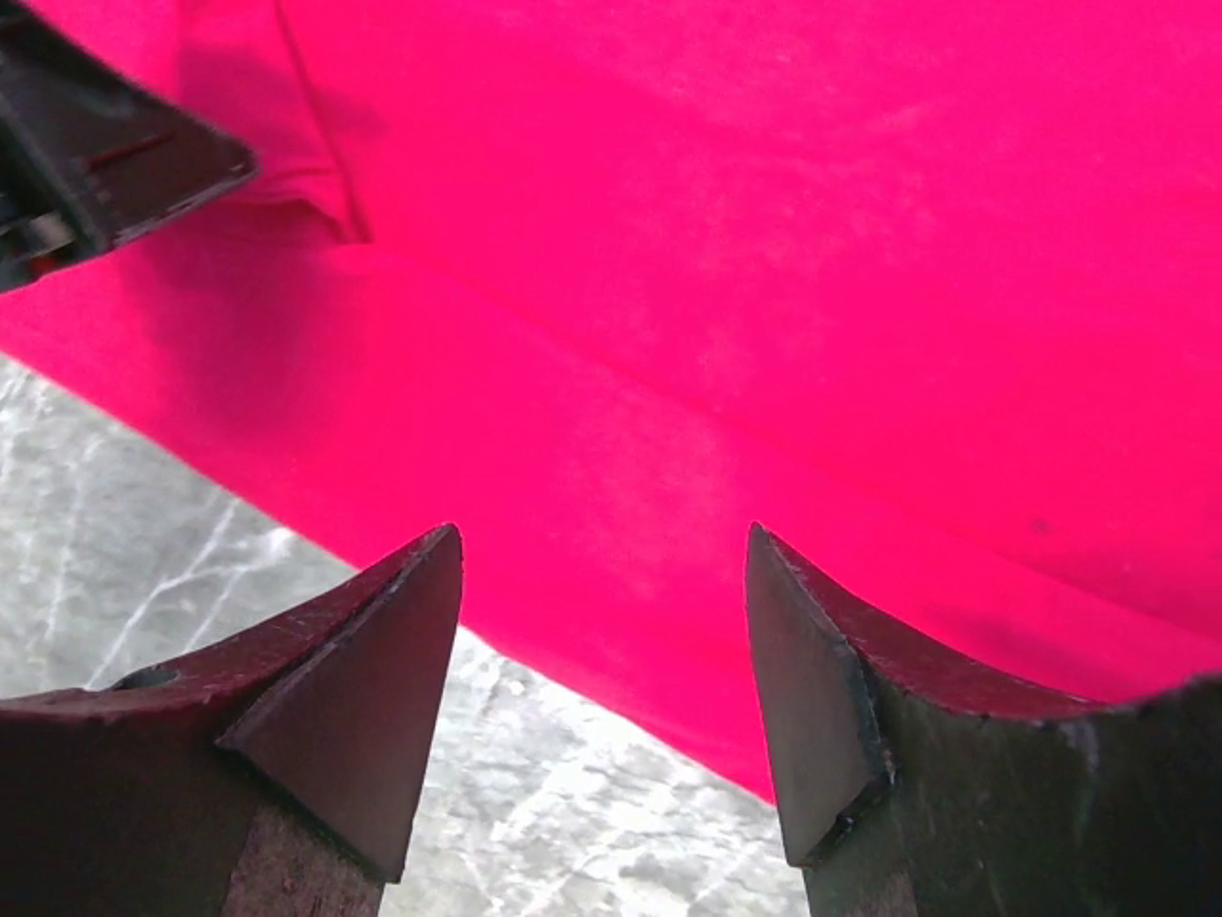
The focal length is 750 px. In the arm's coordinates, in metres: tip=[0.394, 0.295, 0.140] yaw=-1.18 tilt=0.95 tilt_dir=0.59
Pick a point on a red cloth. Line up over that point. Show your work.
Red cloth: pixel (600, 285)
Where the gripper would land: (707, 523)
Offset right in the image ≈ -0.040 m
Offset up in the image ≈ 0.088 m
Image right, in the arm's axes = (cos(yaw), sin(yaw)) = (cos(-1.18), sin(-1.18)) = (0.381, -0.925)
Image up, in the arm's axes = (-sin(yaw), cos(yaw)) = (0.925, 0.381)
Move = offset right * image right + offset up * image up = -0.040 * (0.381, -0.925) + 0.088 * (0.925, 0.381) = (0.066, 0.071) m
Goal = tip + move = (0.394, 0.295) + (0.066, 0.071) = (0.460, 0.366) m
Distance to move = sqrt(0.066^2 + 0.071^2) = 0.097 m
Already lined up (within 0.02 m)? 0.097 >= 0.02, so no
